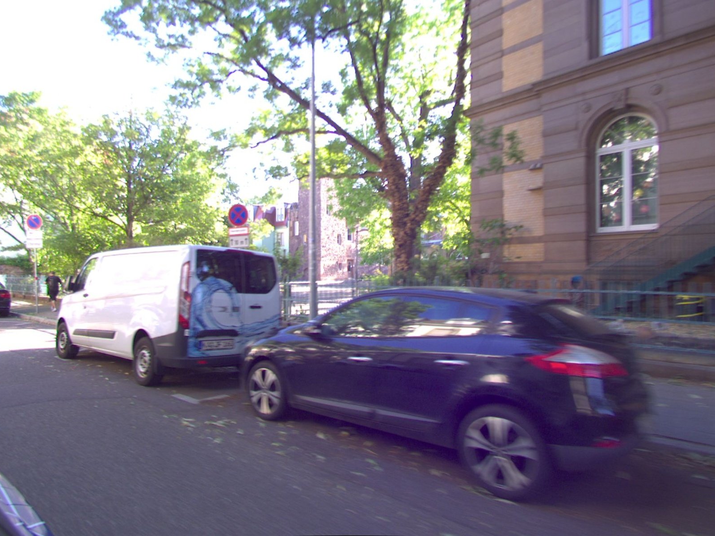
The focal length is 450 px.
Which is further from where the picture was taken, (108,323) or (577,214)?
(577,214)

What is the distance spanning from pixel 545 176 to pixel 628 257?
10.1 ft

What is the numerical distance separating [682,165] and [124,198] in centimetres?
1803

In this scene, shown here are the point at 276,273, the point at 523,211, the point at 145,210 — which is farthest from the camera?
the point at 145,210

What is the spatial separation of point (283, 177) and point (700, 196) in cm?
1193

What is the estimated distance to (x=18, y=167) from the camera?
820 inches

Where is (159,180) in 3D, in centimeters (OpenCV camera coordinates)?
(-814, -350, 1821)

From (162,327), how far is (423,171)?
720cm

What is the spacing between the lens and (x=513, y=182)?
1388 cm

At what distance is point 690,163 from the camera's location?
33.9ft

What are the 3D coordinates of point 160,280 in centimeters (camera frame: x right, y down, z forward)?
(-275, 16, 620)

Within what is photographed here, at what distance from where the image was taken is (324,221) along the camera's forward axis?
5115cm

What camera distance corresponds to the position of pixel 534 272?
13333 millimetres

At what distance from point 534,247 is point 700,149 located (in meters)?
4.51

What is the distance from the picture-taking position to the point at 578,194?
12172 mm

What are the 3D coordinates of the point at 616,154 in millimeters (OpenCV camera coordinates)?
(7138, -3047, 12401)

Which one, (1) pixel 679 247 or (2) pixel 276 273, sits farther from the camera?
(1) pixel 679 247

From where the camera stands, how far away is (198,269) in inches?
234

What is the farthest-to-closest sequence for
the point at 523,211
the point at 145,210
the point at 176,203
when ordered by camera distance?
the point at 176,203, the point at 145,210, the point at 523,211

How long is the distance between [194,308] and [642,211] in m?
11.5

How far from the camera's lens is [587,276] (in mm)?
11905

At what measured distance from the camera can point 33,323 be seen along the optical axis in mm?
15382

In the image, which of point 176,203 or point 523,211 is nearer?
point 523,211
